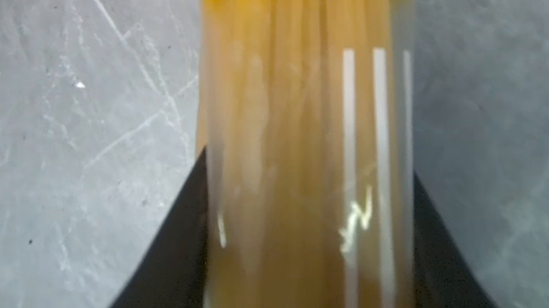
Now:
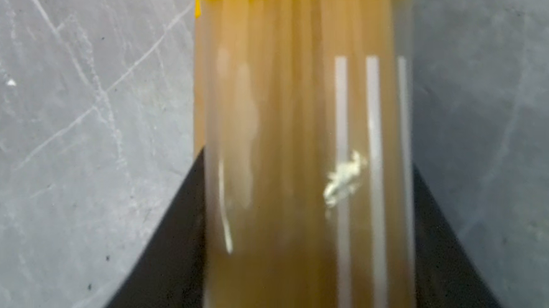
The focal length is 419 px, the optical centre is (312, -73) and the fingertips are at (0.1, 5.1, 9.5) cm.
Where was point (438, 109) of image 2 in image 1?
[491, 126]
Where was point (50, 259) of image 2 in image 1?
[121, 250]
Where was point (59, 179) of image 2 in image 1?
[129, 177]
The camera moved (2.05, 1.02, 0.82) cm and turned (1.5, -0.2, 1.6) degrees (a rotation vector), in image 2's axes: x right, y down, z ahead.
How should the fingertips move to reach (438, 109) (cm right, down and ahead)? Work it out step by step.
In image 1: (491, 126)
Lens distortion: small
With the camera's turn undone = (491, 126) rotated by (-1.5, 0.2, -1.6) degrees = (501, 135)
Parallax in x = 501 - 438 = 63 px
Pixels from centre = 501 - 312 = 189 px
Depth = (focal length * move right - pixels from centre * move ahead) / parallax = (419 * 2.05 - 189 * 0.82) / 63 = (858.95 - 154.98) / 63 = 703.97 / 63 = 11.2 cm
Right of the camera ~ 3.4 cm
Down from the camera ~ 4.5 cm
From the fingertips = (right, down, depth) - fingertips = (3.4, 4.5, 11.2) - (0.1, 5.1, 9.5) = (3.3, -0.6, 1.7) cm
Between the fingers? no
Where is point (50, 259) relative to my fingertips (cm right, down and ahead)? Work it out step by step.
In image 1: (121, 250)
Lens distortion: small
With the camera's turn undone = (121, 250) rotated by (-1.5, 0.2, -1.6) degrees = (128, 273)
Parallax in x = 128 - 50 = 78 px
Pixels from centre = 128 - 312 = -184 px
Depth = (focal length * move right - pixels from centre * move ahead) / parallax = (419 * 2.05 - (-184) * 0.82) / 78 = (858.95 - (-150.88)) / 78 = 1009.83 / 78 = 12.9 cm
Right of the camera ~ -8.1 cm
Down from the camera ~ 9.6 cm
From the fingertips = (right, down, depth) - fingertips = (-8.1, 9.6, 12.9) - (0.1, 5.1, 9.5) = (-8.2, 4.5, 3.4) cm
Between the fingers? no
